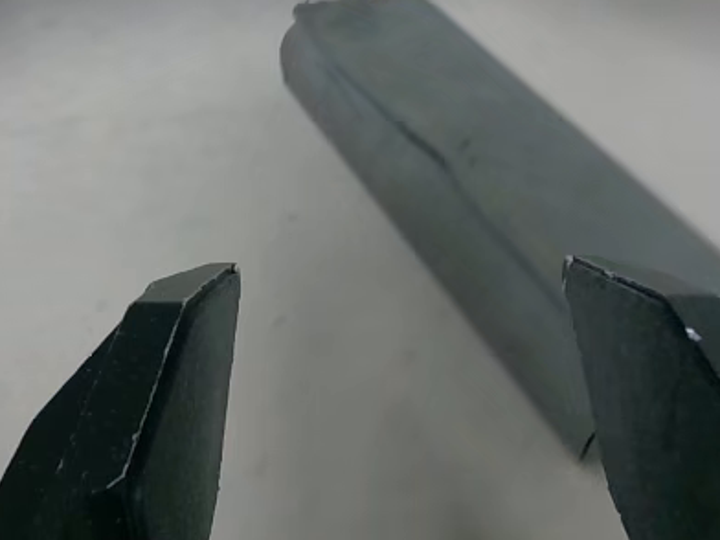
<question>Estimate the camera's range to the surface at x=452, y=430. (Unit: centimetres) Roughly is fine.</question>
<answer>14 centimetres</answer>
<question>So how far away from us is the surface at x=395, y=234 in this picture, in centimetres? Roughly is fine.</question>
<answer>17 centimetres</answer>
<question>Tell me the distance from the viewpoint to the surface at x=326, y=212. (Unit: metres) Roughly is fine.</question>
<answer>0.18 metres</answer>
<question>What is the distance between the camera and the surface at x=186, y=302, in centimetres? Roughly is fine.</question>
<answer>8 centimetres</answer>
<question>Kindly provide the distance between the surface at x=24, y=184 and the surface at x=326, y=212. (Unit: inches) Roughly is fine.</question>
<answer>3 inches</answer>
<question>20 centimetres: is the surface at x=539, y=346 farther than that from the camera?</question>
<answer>no</answer>
